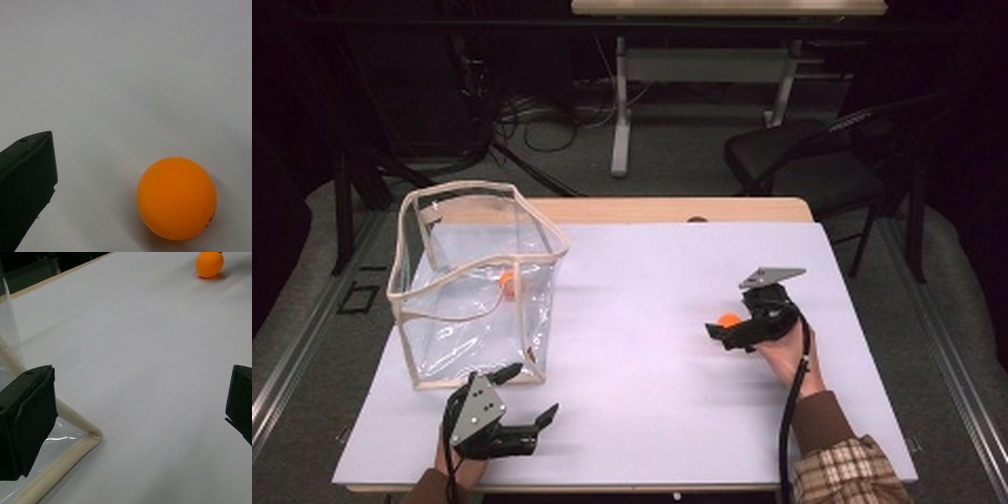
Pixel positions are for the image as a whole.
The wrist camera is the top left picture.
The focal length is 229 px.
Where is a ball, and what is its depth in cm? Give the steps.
Position in the image: (177, 199)
Endpoints: (136, 199), (216, 199)
Size in the image = 216 - 136 = 80 px
Actual size ≈ 3.8 cm
Depth = focal length × actual size / size in the image = 229 × 3.8 / 80 = 10.9 cm
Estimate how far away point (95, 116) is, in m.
0.167
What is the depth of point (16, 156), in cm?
6.8
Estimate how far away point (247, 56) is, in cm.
18.8
